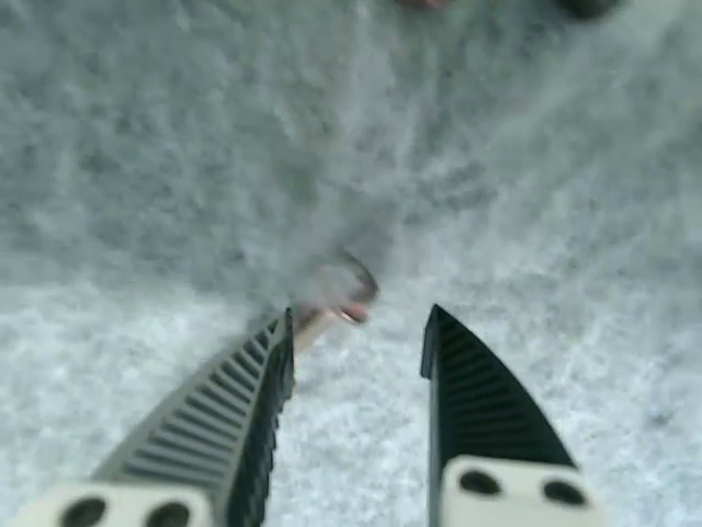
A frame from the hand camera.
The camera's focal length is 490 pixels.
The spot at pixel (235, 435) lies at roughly 9 cm from the camera.
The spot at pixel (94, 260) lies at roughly 14 cm from the camera.
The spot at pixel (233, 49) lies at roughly 12 cm from the camera.
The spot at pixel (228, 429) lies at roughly 9 cm from the camera.
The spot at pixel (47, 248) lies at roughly 13 cm from the camera.
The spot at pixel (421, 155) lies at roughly 14 cm from the camera.
